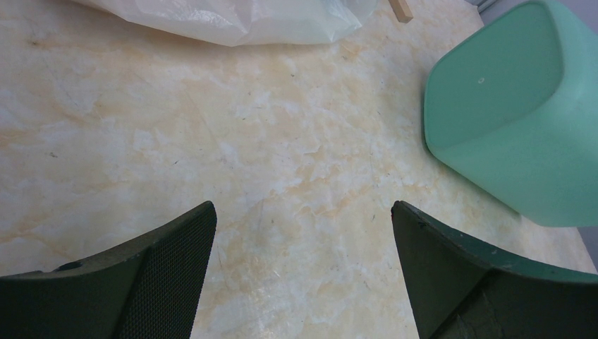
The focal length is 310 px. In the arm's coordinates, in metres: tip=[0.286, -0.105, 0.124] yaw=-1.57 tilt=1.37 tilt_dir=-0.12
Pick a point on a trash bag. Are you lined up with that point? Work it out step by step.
Trash bag: at (231, 22)
Spot straight below the gripper: (230, 249)
Gap right in the picture ~ -0.040 m
Gap up in the picture ~ 0.155 m
Picture right, in the arm's axes = (cos(yaw), sin(yaw)) = (cos(-1.57), sin(-1.57)) = (0.001, -1.000)
Picture up, in the arm's axes = (-sin(yaw), cos(yaw)) = (1.000, 0.001)
Move = gap right * picture right + gap up * picture up = -0.040 * (0.001, -1.000) + 0.155 * (1.000, 0.001) = (0.155, 0.040) m
Target = tip + move = (0.286, -0.105) + (0.155, 0.040) = (0.441, -0.065) m
Length of the move = sqrt(0.155**2 + 0.040**2) = 0.160 m
Lined up (within 0.02 m)? 0.160 >= 0.02, so no
